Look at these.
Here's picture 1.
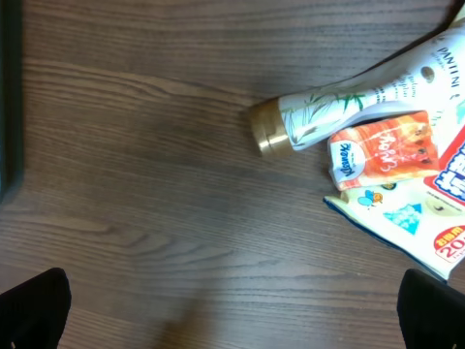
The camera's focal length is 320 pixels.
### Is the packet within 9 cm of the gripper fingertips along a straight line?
no

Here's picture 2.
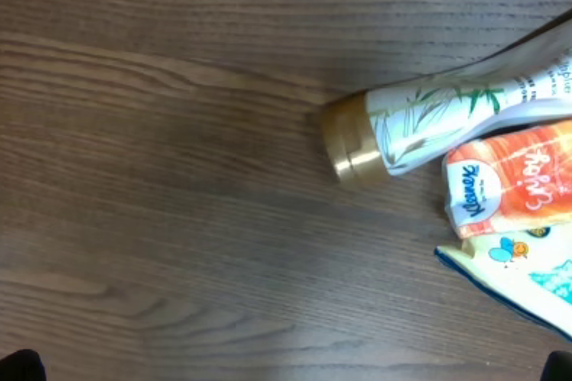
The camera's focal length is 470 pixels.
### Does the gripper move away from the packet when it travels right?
no

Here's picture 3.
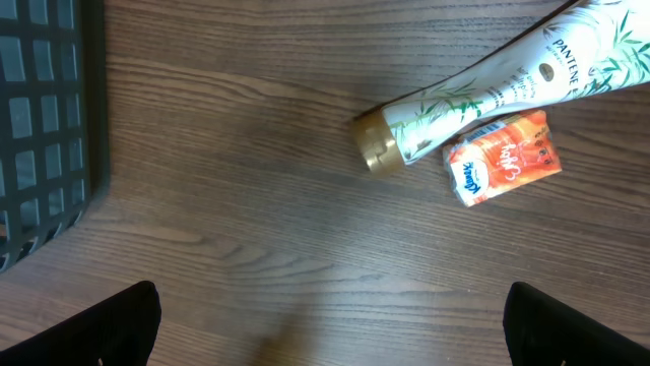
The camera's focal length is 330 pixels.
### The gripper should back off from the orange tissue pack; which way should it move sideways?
left

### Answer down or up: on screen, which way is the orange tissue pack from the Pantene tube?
down

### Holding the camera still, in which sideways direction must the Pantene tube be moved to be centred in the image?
left

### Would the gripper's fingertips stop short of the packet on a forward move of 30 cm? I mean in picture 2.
no

